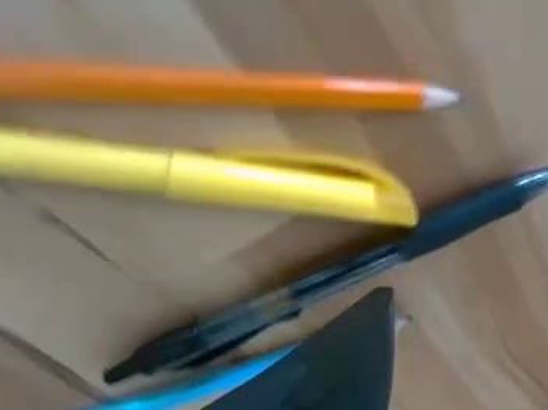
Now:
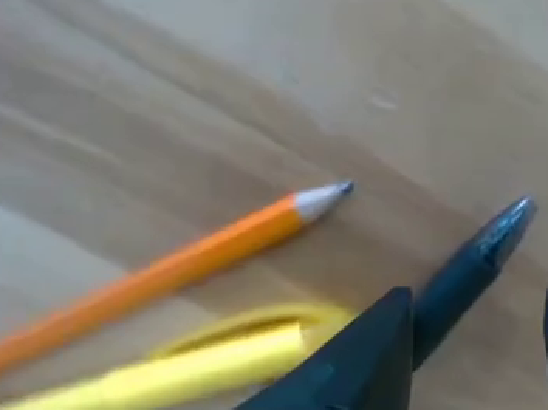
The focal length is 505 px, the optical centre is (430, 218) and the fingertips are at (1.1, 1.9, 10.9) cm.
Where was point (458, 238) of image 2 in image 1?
[498, 169]
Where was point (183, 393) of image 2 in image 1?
[249, 201]
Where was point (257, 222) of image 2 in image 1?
[383, 87]
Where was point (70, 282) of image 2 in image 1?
[174, 51]
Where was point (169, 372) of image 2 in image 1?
[240, 177]
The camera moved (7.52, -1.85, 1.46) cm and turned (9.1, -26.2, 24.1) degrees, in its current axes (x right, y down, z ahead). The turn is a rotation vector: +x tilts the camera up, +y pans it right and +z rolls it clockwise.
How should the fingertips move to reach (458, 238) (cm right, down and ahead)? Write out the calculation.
In image 1: (498, 169)
Lens distortion: small
With the camera's turn undone = (498, 169) rotated by (-9.1, 26.2, -24.1) degrees = (744, 165)
Parallax in x = 744 − 458 = 286 px
Pixels from centre = 744 − 430 = 314 px
Depth = (focal length × move right − pixels from centre × move ahead) / parallax = (505 × 7.52 − 314 × 1.46) / 286 = (3797.6 − 458.44) / 286 = 3339.16 / 286 = 11.7 cm
Right of the camera = (x − centre x) × depth / focal length = (458 − 430) × 11.7 / 505 = 0.6 cm
Down from the camera = (y − centre y) × depth / focal length = (238 − 218) × 11.7 / 505 = 0.5 cm
Offset = (right, down, depth) − fingertips = (0.6, 0.5, 11.7) − (1.1, 1.9, 10.9) = (-0.5, -1.4, 0.8) cm
Would closing now pinch that exact spot? maybe
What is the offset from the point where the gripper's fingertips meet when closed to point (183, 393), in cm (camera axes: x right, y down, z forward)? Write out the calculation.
In image 1: (249, 201)
Lens distortion: small
With the camera's turn undone = (249, 201) rotated by (-9.1, 26.2, -24.1) degrees = (506, 305)
Parallax in x = 506 − 183 = 323 px
Pixels from centre = 506 − 430 = 76 px
Depth = (focal length × move right − pixels from centre × move ahead) / parallax = (505 × 7.52 − 76 × 1.46) / 323 = (3797.6 − 110.96) / 323 = 3686.64 / 323 = 11.4 cm
Right of the camera = (x − centre x) × depth / focal length = (183 − 430) × 11.4 / 505 = -5.6 cm
Down from the camera = (y − centre y) × depth / focal length = (393 − 218) × 11.4 / 505 = 4.0 cm
Offset = (right, down, depth) − fingertips = (-5.6, 4.0, 11.4) − (1.1, 1.9, 10.9) = (-6.7, 2.1, 0.5) cm
Would closing now pinch that exact spot? no
